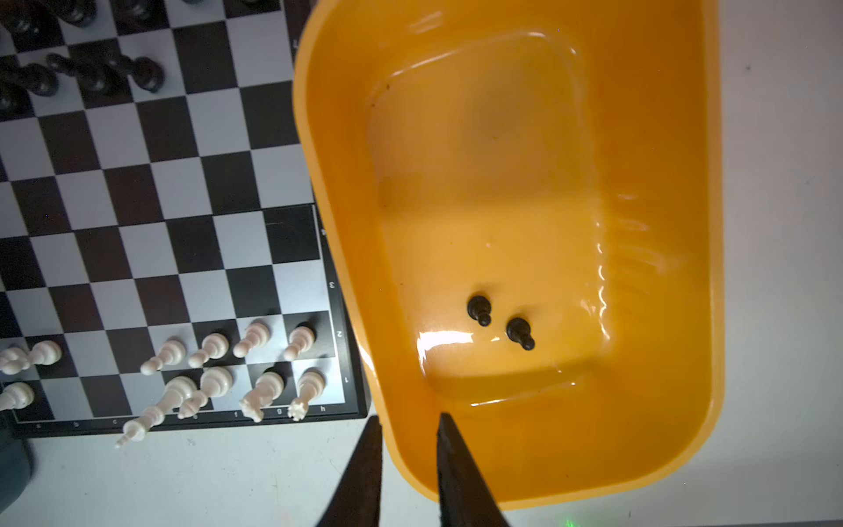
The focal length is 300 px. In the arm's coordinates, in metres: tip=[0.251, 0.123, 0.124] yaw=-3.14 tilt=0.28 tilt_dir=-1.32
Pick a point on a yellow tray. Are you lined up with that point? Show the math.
Yellow tray: at (510, 132)
Spot straight below the gripper: (413, 307)
Gap right in the image ~ 0.057 m
Gap up in the image ~ 0.104 m
Image right, in the arm's axes = (cos(yaw), sin(yaw)) = (cos(-3.14), sin(-3.14)) = (-1.000, -0.002)
Image up, in the arm's axes = (-sin(yaw), cos(yaw)) = (0.002, -1.000)
Move = gap right * image right + gap up * image up = 0.057 * (-1.000, -0.002) + 0.104 * (0.002, -1.000) = (-0.057, -0.104) m
Target = tip + move = (0.251, 0.123) + (-0.057, -0.104) = (0.194, 0.019) m
Length of the move = sqrt((-0.057)**2 + (-0.104)**2) = 0.119 m
Lined up (within 0.02 m)? 0.119 >= 0.02, so no
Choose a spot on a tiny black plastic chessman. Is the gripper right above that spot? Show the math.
Tiny black plastic chessman: at (478, 304)
Spot straight below the gripper: (413, 307)
Gap right in the image ~ 0.042 m
Gap up in the image ~ 0.005 m
Image right, in the arm's axes = (cos(yaw), sin(yaw)) = (cos(-3.14), sin(-3.14)) = (-1.000, -0.002)
Image up, in the arm's axes = (-sin(yaw), cos(yaw)) = (0.002, -1.000)
Move = gap right * image right + gap up * image up = 0.042 * (-1.000, -0.002) + 0.005 * (0.002, -1.000) = (-0.042, -0.005) m
Target = tip + move = (0.251, 0.123) + (-0.042, -0.005) = (0.209, 0.118) m
Length of the move = sqrt((-0.042)**2 + (-0.005)**2) = 0.042 m
Lined up (within 0.02 m)? 0.042 >= 0.02, so no
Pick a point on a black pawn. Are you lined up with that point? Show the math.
Black pawn: at (516, 326)
Spot straight below the gripper: (413, 307)
Gap right in the image ~ 0.068 m
Gap up in the image ~ -0.009 m
Image right, in the arm's axes = (cos(yaw), sin(yaw)) = (cos(-3.14), sin(-3.14)) = (-1.000, -0.002)
Image up, in the arm's axes = (-sin(yaw), cos(yaw)) = (0.002, -1.000)
Move = gap right * image right + gap up * image up = 0.068 * (-1.000, -0.002) + (-0.009) * (0.002, -1.000) = (-0.068, 0.009) m
Target = tip + move = (0.251, 0.123) + (-0.068, 0.009) = (0.183, 0.132) m
Length of the move = sqrt((-0.068)**2 + 0.009**2) = 0.069 m
Lined up (within 0.02 m)? 0.069 >= 0.02, so no
